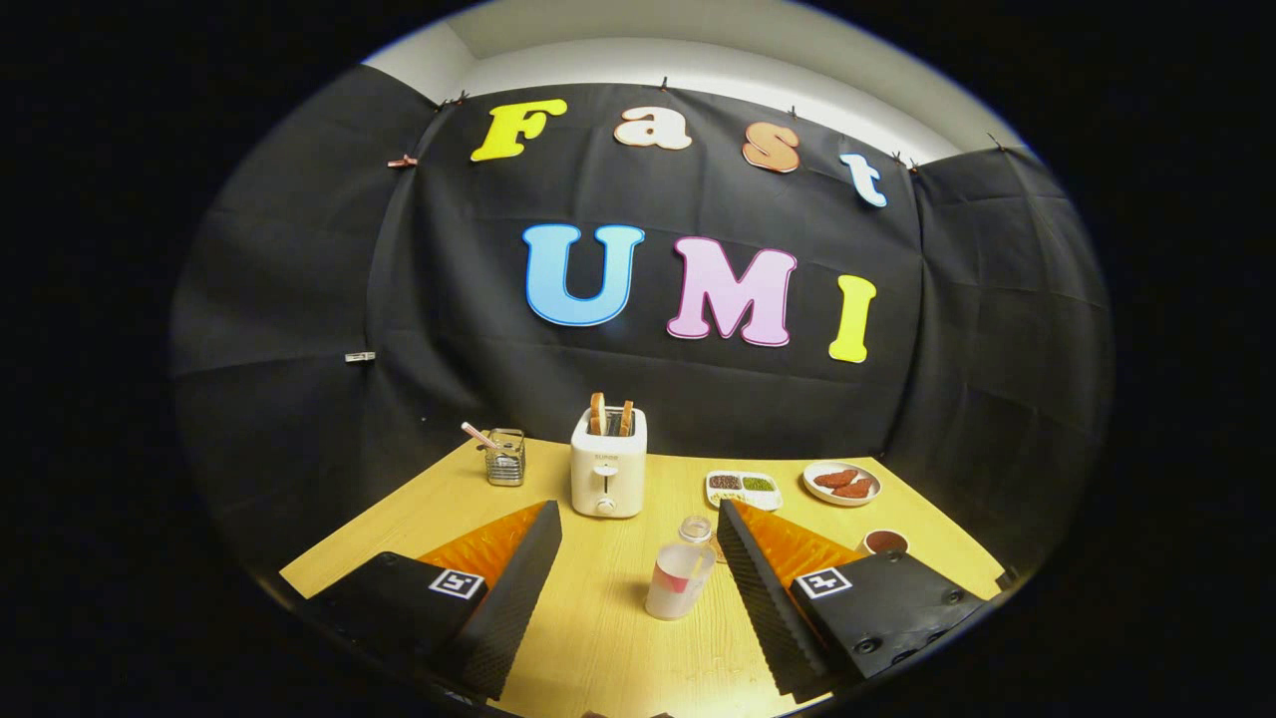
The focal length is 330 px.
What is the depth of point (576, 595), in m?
0.301
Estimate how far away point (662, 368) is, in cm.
82.1
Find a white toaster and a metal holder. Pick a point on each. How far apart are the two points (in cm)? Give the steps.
White toaster: at (609, 457), depth ~ 45.6 cm
Metal holder: at (506, 462), depth ~ 53.3 cm
Difference in the image plane ~ 20.4 cm
Depth difference = 53.3 - 45.6 = 7.7 cm
Straight-line distance = sqrt(difference in the image plane**2 + depth difference**2) = sqrt(20.4**2 + 7.7**2) = 21.8 cm
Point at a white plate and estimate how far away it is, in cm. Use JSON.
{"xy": [825, 467], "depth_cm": 67.8}
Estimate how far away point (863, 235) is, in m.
0.819
